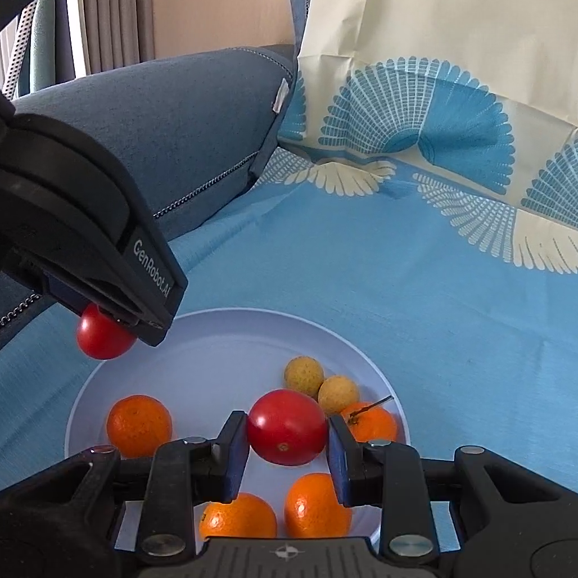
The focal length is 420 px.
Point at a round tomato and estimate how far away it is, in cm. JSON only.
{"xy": [285, 425], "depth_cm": 12.5}
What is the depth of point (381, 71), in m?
0.474
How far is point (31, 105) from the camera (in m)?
0.288
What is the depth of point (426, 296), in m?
0.367
